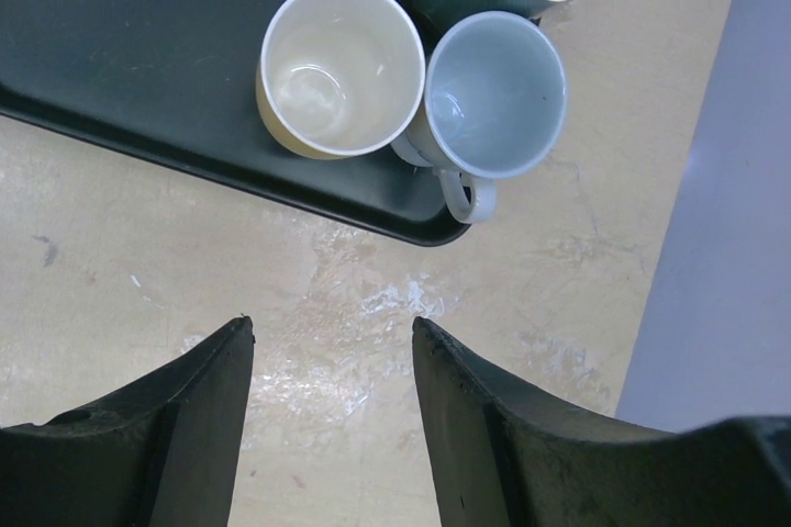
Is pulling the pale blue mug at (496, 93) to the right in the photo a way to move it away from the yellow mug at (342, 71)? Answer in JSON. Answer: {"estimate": "yes"}
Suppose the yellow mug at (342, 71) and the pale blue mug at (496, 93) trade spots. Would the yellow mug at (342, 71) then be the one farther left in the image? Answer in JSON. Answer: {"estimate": "no"}
